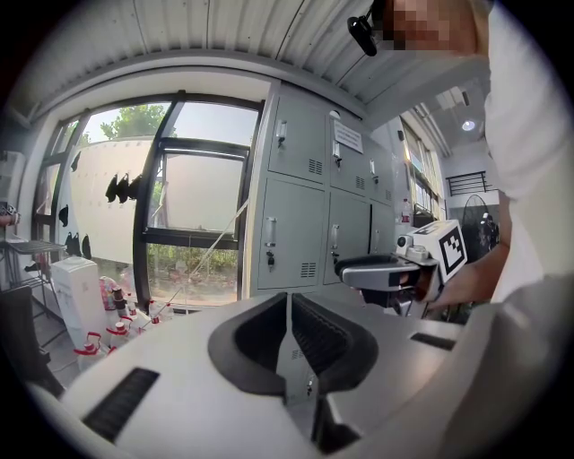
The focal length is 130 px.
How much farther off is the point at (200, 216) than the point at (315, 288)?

Approximately 520 mm.

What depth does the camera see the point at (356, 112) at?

Approximately 1303 mm.

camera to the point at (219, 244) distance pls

Approximately 1091 mm.

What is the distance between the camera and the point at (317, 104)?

Approximately 1167 mm.

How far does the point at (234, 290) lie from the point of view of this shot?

Approximately 1190 mm.

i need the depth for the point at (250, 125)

Approximately 1217 mm.

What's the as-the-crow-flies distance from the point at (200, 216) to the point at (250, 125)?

Approximately 1068 mm.

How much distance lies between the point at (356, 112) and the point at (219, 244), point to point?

Approximately 2176 mm.

